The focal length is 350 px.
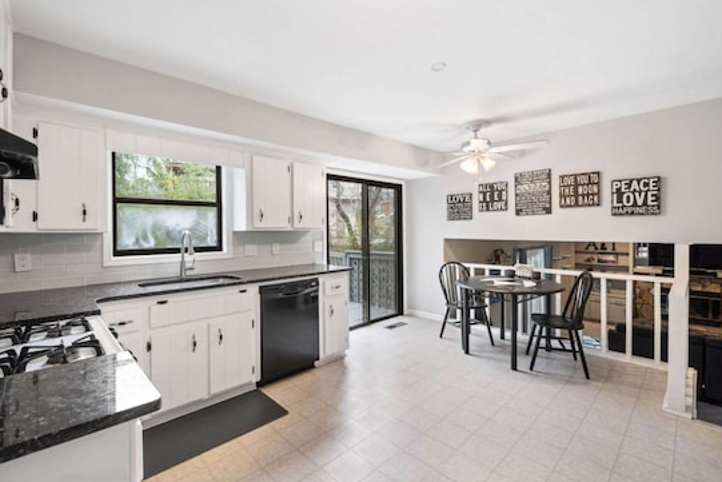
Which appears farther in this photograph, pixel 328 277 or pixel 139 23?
pixel 328 277

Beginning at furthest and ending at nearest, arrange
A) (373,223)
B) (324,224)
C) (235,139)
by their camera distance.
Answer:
1. (373,223)
2. (324,224)
3. (235,139)

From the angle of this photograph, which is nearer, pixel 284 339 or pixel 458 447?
pixel 458 447

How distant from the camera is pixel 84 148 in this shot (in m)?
2.34

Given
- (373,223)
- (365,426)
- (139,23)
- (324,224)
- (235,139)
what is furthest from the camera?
(373,223)

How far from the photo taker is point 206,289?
8.57 ft

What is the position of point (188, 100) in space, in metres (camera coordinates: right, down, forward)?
(-1.34, -1.09, 2.69)

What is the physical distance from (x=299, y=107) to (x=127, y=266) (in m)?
1.99

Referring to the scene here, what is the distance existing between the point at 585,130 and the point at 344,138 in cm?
261

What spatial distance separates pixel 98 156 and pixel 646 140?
476 cm

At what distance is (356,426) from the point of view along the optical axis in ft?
7.95

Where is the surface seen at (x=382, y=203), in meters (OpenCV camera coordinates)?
(0.32, -0.56, 5.27)

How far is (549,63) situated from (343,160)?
7.20 feet

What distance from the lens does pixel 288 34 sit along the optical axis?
2070 millimetres

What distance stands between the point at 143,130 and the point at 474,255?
4.61 m

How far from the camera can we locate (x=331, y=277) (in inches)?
142

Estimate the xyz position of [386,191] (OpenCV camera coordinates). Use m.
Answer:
(0.38, -0.76, 5.35)

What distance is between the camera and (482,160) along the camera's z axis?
11.8 feet

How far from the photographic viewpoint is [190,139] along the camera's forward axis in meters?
2.93

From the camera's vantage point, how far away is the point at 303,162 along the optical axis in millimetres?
3752

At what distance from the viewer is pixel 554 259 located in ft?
17.8

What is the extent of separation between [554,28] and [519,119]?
1.69 metres

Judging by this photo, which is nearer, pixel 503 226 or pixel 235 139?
pixel 235 139
